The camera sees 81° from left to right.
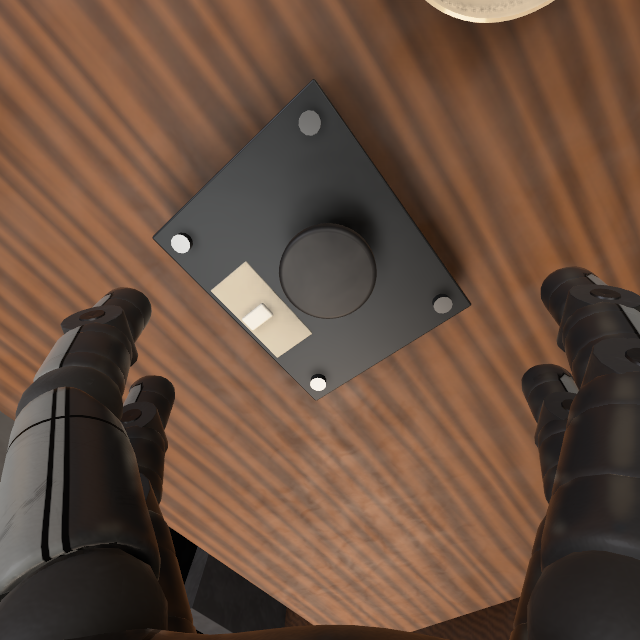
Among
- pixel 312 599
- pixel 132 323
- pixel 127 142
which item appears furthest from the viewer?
pixel 312 599

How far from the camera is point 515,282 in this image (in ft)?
1.194

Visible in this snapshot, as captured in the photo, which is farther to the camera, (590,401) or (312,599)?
(312,599)

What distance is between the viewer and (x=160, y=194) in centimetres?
34.2

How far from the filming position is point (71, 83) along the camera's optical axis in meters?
0.305

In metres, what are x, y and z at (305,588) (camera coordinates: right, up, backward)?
(-0.024, -0.452, -0.628)

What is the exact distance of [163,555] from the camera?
0.083 meters

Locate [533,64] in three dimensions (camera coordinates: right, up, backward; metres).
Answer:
(0.163, 0.195, -0.284)

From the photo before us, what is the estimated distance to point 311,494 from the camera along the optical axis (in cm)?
52.0

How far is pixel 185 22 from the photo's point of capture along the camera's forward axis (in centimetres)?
28.3

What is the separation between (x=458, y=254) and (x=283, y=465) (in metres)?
0.343

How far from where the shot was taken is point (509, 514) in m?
0.518

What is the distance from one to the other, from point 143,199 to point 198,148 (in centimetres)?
7.2

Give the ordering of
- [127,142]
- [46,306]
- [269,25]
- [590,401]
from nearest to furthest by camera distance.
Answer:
[590,401], [269,25], [127,142], [46,306]

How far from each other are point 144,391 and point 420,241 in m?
0.241

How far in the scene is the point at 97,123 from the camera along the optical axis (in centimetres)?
31.8

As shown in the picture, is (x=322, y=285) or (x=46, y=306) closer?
(x=322, y=285)

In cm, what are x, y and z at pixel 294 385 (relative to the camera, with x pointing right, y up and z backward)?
(-3.0, -7.6, -43.5)

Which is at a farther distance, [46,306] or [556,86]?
[46,306]

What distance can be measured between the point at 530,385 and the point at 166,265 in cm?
34.2

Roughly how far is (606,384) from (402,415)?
1.307ft

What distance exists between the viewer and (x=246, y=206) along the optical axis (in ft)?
0.982

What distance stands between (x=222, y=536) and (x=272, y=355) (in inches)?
14.94
